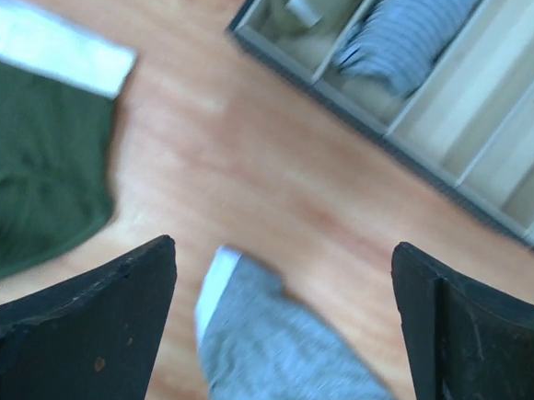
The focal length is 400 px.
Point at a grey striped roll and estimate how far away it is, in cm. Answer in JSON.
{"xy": [410, 28], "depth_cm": 23.9}
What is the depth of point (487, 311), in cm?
7.7
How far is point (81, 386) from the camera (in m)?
0.083
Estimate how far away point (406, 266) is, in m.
0.124
